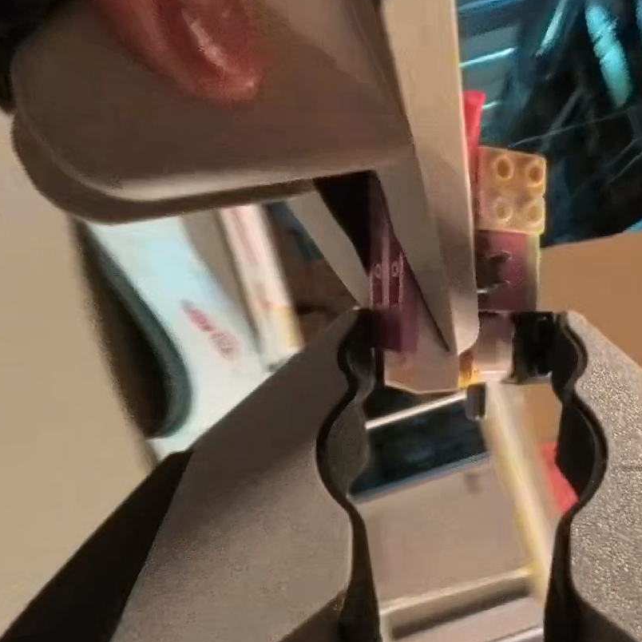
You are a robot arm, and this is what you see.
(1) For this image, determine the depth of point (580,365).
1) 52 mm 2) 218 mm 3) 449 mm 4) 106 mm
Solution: 4) 106 mm
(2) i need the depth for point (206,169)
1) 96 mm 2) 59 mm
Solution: 1) 96 mm
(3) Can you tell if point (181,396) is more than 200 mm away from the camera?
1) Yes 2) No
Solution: 1) Yes
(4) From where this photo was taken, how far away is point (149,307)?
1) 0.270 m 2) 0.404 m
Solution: 1) 0.270 m
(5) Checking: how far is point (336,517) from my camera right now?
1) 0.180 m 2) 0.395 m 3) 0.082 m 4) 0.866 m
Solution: 3) 0.082 m
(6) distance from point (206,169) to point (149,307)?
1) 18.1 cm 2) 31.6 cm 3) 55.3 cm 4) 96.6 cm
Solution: 1) 18.1 cm
